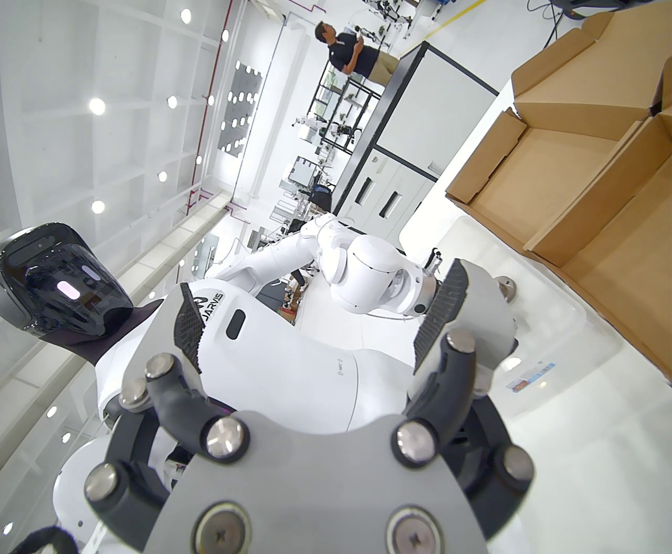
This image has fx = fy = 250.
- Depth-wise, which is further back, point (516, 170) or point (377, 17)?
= point (377, 17)
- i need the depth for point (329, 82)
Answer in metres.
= 5.84
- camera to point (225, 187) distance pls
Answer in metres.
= 6.85
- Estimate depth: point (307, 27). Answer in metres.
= 5.51
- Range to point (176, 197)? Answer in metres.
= 6.29
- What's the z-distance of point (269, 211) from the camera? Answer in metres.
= 6.90
